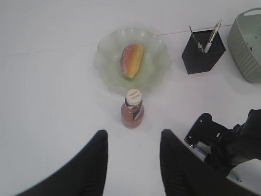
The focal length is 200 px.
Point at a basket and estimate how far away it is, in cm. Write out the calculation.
Location: (246, 45)
Edges: (244, 11), (244, 77)
Size in the image = 77 - 11 = 66 px
Actual size: about 20.0 cm
Distance from the camera = focal length * actual size / size in the image = 200 * 20.0 / 66 = 60.6 cm
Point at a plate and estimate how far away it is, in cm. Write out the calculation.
Location: (106, 63)
Edges: (102, 79), (162, 41)
Size in the image = sqrt((162 - 102)^2 + (79 - 41)^2) = 71 px
Actual size: about 21.4 cm
Distance from the camera = focal length * actual size / size in the image = 200 * 21.4 / 71 = 60.3 cm
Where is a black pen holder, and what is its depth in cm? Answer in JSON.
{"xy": [203, 51], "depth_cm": 52.7}
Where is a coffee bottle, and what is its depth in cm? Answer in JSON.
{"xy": [132, 109], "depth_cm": 42.5}
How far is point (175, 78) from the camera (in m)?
0.607
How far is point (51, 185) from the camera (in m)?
0.066
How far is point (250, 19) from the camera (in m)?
0.633
